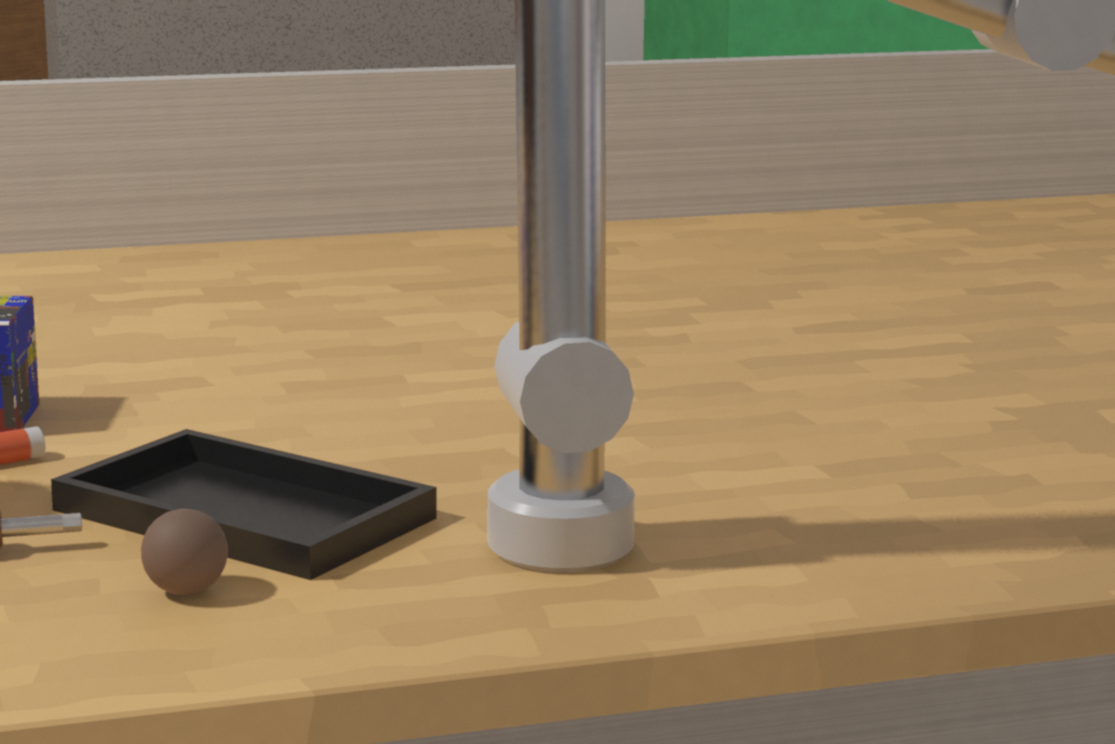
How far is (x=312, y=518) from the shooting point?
3.838ft

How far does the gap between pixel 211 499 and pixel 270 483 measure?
0.04 metres

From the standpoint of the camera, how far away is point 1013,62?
78.36 inches

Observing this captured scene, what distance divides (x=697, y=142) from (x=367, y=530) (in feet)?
2.87

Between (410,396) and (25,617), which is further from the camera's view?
(410,396)

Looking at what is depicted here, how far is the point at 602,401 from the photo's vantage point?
1087 millimetres

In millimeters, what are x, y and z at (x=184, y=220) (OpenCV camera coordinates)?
(-314, -127, 1808)

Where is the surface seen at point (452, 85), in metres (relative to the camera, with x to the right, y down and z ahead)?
(-0.090, -0.246, 1.842)

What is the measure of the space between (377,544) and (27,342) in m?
0.33

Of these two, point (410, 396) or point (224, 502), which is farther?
point (410, 396)

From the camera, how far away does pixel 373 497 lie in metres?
1.19

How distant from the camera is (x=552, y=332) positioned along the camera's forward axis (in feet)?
3.56

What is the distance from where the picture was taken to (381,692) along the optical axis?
97.5 centimetres

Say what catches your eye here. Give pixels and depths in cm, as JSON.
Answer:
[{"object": "tray", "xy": [251, 499], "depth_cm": 119.8}]

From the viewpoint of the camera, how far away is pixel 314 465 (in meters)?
1.21

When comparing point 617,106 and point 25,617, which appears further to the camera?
point 617,106

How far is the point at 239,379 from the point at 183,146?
1.372 ft

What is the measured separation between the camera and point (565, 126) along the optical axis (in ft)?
3.46
